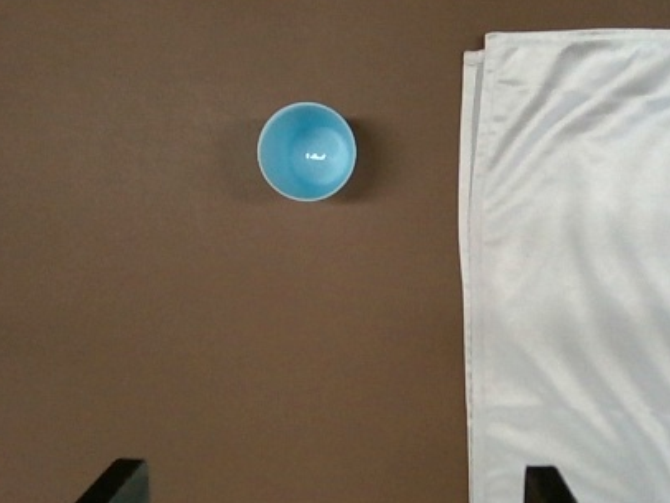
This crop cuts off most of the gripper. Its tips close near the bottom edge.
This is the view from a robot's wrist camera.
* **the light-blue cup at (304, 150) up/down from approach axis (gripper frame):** 5 in up
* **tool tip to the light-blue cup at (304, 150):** 17 in
